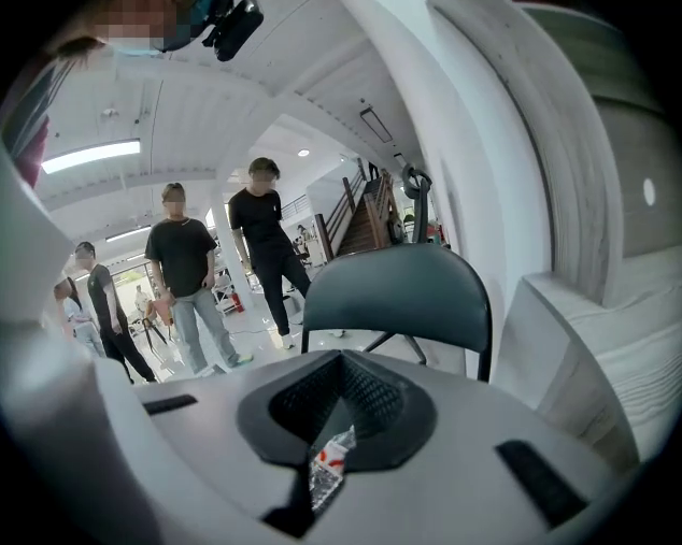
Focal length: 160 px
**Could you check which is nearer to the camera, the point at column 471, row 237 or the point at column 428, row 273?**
The point at column 428, row 273

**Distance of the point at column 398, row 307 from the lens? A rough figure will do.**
28 cm

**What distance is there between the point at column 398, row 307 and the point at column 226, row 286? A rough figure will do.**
384 cm

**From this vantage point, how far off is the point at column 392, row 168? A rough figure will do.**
448 cm

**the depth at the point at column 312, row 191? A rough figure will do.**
384 cm

